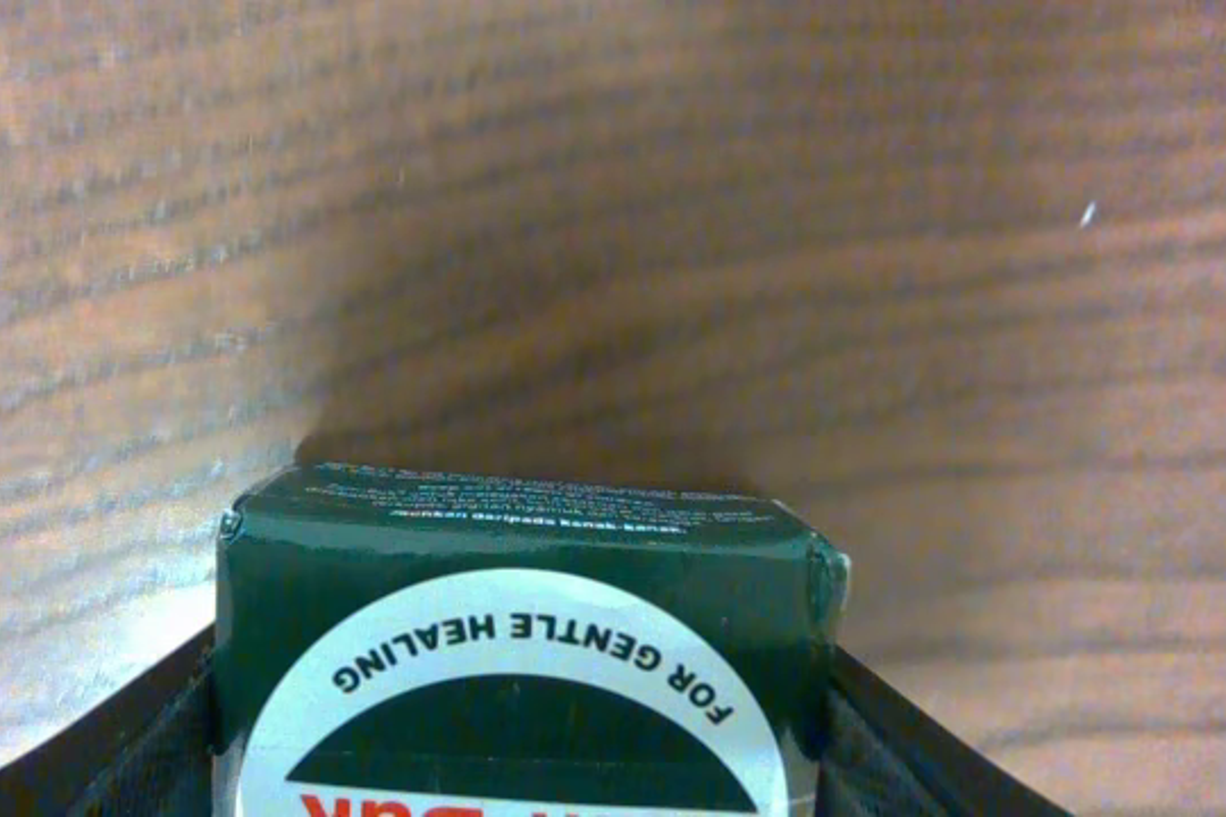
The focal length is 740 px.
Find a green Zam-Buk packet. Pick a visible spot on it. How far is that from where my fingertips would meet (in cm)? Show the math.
Where the fingertips would meet: pixel (511, 676), depth ≈ 9.5 cm
Green Zam-Buk packet: pixel (523, 647), depth ≈ 6.8 cm
Ahead = object depth - fingertip depth = 6.8 - 9.5 = -2.7 cm
Right of the fingertips ≈ 0.1 cm
Down from the fingertips ≈ -1.2 cm
Straight-line distance = √(ahead² + right² + down²) = √((-2.7)² + 0.1² + (-1.2)²) = 3.0 cm
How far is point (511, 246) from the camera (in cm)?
9.2
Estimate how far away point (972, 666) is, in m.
0.097
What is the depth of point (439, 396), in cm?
9.4
